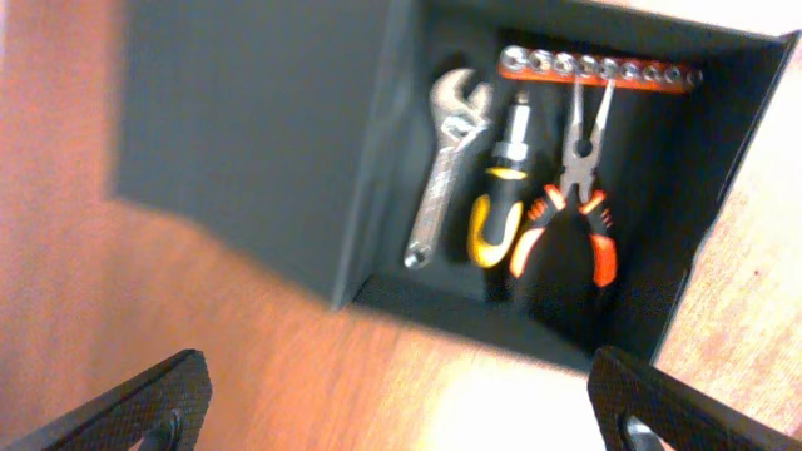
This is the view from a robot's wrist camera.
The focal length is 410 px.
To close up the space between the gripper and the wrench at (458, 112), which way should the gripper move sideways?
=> right
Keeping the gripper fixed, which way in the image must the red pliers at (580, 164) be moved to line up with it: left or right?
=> left
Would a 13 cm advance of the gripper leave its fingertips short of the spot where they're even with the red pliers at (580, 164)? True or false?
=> true
